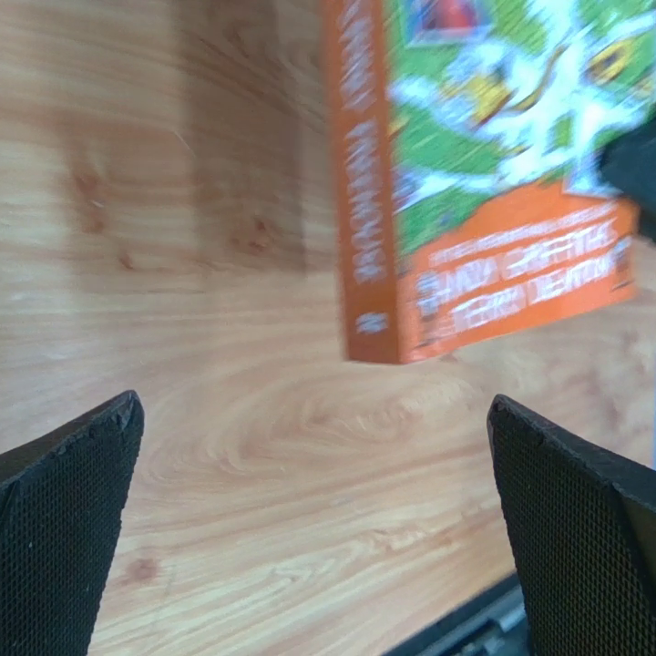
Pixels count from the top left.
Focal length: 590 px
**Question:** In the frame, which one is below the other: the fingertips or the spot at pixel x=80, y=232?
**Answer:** The fingertips

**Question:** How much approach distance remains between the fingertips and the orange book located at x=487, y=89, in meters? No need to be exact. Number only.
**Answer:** 0.12

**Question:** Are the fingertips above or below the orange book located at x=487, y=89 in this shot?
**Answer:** Below

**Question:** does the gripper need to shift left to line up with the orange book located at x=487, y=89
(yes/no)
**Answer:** No

